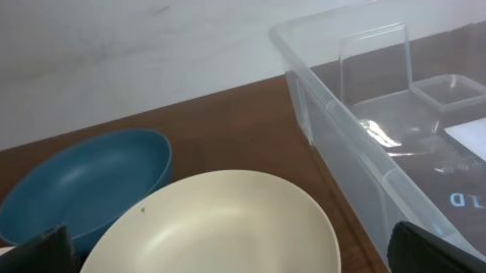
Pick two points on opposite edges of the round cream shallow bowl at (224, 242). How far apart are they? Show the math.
Real span ~ 19.4 cm
Edges: (101, 238), (335, 238)
Apparent span = 335 - 101 = 234 px
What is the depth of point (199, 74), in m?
0.60
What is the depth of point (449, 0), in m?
0.42
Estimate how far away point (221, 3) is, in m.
0.55
